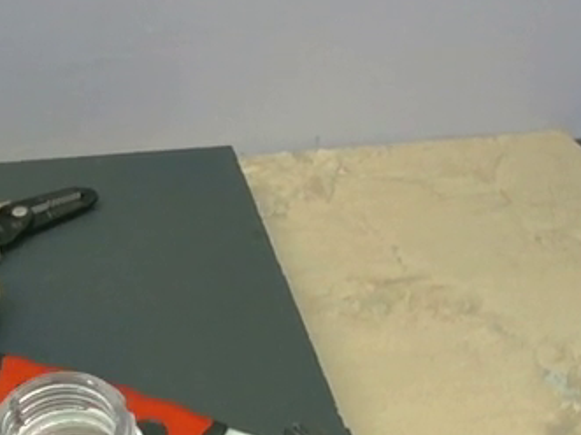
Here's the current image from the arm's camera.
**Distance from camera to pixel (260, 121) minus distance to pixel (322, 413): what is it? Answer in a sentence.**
The gap is 24.3cm.

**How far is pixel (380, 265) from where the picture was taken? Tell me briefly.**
Close to 51.0cm.

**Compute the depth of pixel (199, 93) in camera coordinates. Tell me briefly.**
56.3cm, roughly.

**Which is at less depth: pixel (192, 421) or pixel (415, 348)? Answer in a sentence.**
Pixel (192, 421) is nearer the lens.

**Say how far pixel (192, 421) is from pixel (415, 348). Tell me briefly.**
Close to 17.6cm.

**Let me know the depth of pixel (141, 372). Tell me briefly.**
Maybe 35.4cm.

